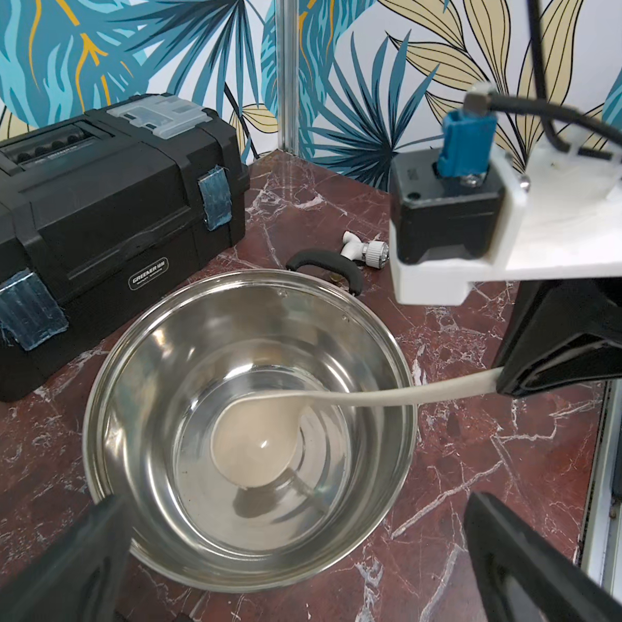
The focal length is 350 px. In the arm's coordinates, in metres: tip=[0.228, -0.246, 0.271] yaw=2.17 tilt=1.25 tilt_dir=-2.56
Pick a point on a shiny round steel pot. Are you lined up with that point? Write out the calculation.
Shiny round steel pot: at (251, 331)
Going straight down, the gripper lands at: (286, 593)
Gap right in the picture ≈ -0.043 m
Gap up in the picture ≈ 0.233 m
Picture right, in the arm's axes = (cos(yaw), sin(yaw)) = (cos(2.17), sin(2.17)) = (-0.564, 0.826)
Picture up, in the arm's axes = (-sin(yaw), cos(yaw)) = (-0.826, -0.564)
Move = gap right × picture right + gap up × picture up = -0.043 × (-0.564, 0.826) + 0.233 × (-0.826, -0.564) = (-0.168, -0.167) m
Goal = tip + move = (0.228, -0.246) + (-0.168, -0.167) = (0.060, -0.413) m
Distance to move = √((-0.168)² + (-0.167)²) = 0.237 m
Lined up (within 0.02 m)? 0.237 ≥ 0.02, so no
